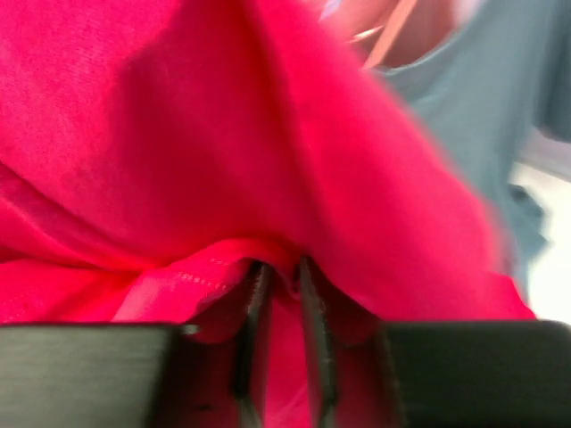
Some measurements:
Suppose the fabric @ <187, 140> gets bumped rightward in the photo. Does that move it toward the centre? yes
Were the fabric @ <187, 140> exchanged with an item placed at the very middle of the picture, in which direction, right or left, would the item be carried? left
